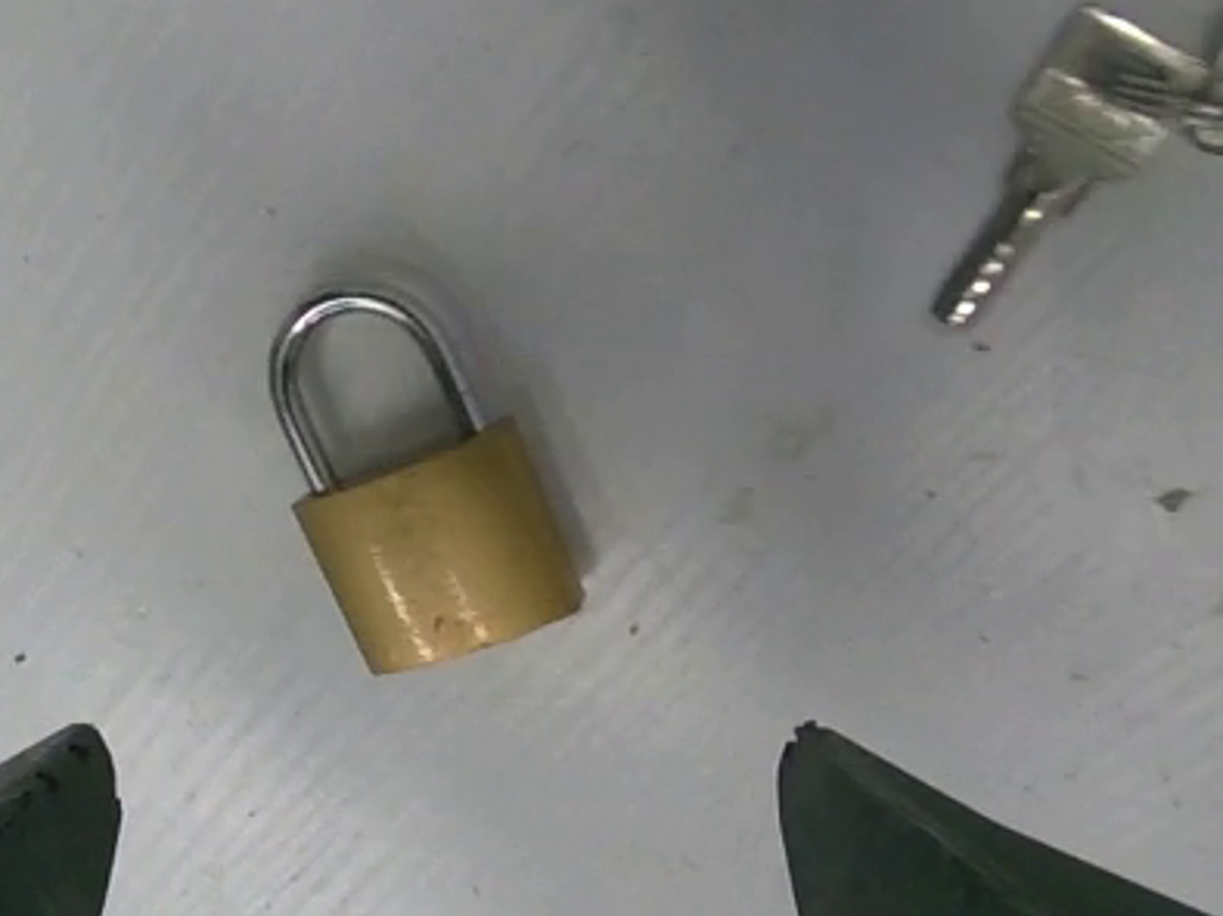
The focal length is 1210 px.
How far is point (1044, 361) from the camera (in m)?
0.165
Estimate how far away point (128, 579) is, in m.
0.210
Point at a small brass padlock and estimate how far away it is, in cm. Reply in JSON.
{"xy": [445, 560], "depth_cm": 18.1}
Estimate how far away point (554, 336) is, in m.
0.178
